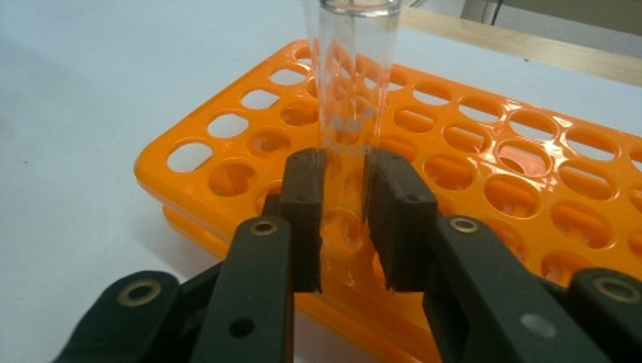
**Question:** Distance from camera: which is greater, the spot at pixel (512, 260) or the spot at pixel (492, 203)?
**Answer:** the spot at pixel (492, 203)

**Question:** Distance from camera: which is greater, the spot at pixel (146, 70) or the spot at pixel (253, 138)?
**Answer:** the spot at pixel (146, 70)

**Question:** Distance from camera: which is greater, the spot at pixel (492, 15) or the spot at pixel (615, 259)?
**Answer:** the spot at pixel (492, 15)

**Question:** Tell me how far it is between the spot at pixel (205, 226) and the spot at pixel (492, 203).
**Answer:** 10.4 centimetres

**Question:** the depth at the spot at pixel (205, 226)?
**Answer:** 11.9 centimetres

